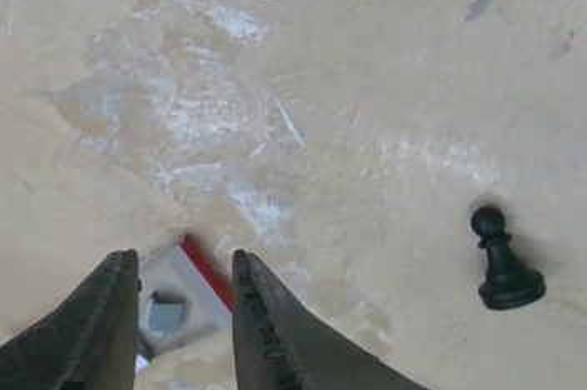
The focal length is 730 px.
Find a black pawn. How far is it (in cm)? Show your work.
Position in the image: (514, 285)
Edges: (471, 223), (524, 306)
Apparent size = sqrt((524 - 471)**2 + (306 - 223)**2) = 98 px
True size ~ 3.1 cm
Depth = focal length * true size / apparent size = 730 * 3.1 / 98 = 23.1 cm
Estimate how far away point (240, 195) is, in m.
0.274
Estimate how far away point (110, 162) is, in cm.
28.9
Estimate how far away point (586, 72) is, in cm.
21.5
